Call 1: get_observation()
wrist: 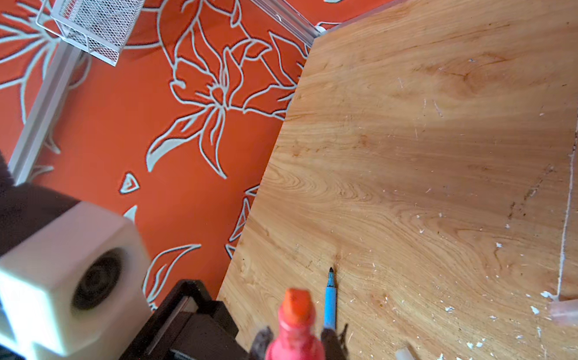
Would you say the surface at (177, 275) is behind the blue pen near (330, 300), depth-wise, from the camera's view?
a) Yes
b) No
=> a)
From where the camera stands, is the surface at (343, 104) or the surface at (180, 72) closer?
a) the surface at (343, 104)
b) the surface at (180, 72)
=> a)
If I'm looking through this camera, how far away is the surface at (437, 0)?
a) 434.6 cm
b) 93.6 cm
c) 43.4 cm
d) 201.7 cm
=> c)
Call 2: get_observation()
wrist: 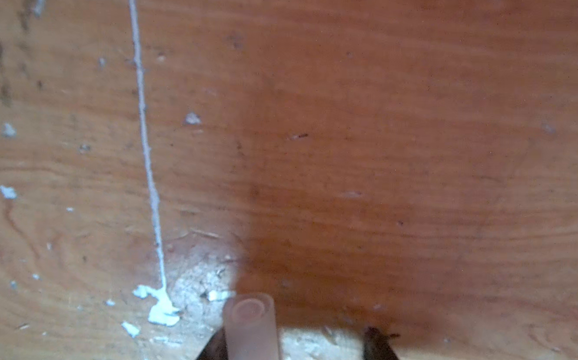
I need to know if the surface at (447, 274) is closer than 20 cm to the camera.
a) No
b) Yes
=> b)
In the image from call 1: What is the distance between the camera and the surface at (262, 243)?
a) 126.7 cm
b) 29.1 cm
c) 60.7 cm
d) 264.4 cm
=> c)
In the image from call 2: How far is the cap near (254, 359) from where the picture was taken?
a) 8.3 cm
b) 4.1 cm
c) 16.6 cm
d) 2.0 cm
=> a)
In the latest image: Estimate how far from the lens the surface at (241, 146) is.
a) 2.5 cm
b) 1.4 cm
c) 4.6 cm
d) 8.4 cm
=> d)
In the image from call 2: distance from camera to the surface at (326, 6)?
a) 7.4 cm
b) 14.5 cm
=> a)
